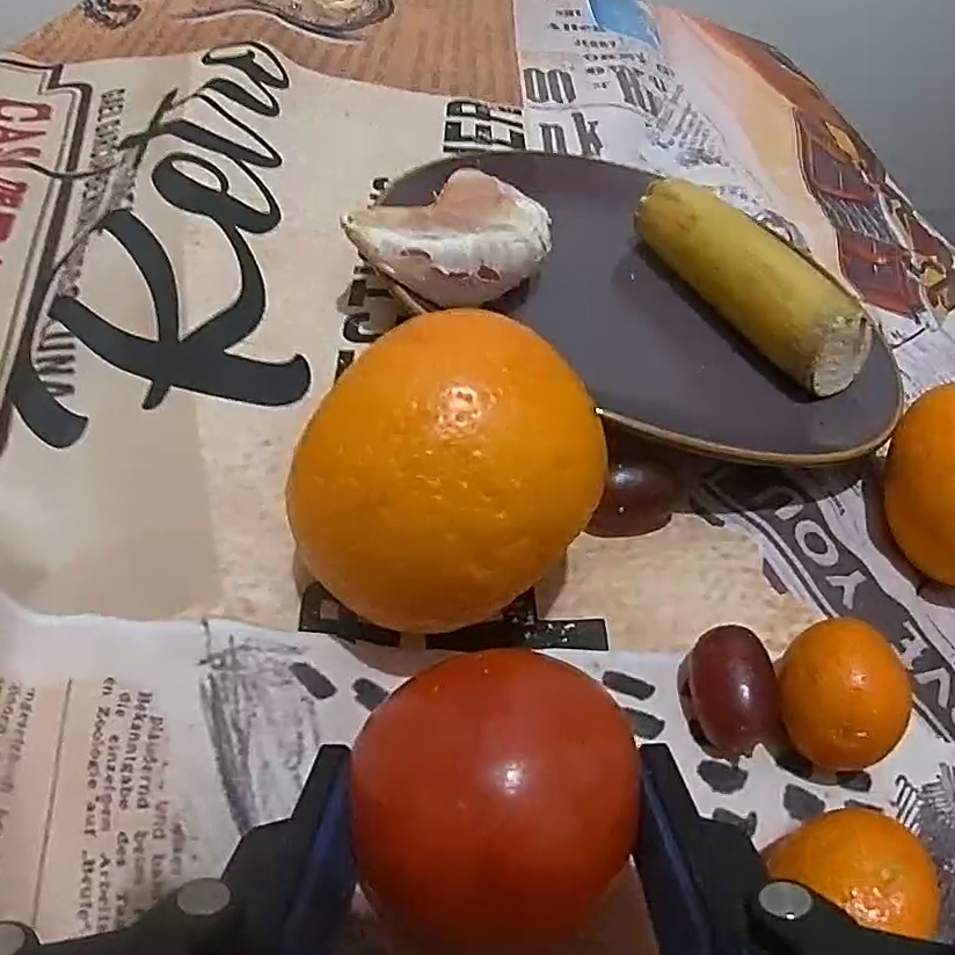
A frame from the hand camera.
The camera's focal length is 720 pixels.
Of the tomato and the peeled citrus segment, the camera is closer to the tomato.
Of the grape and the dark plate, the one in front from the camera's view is the grape.
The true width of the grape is twenty-one millimetres.
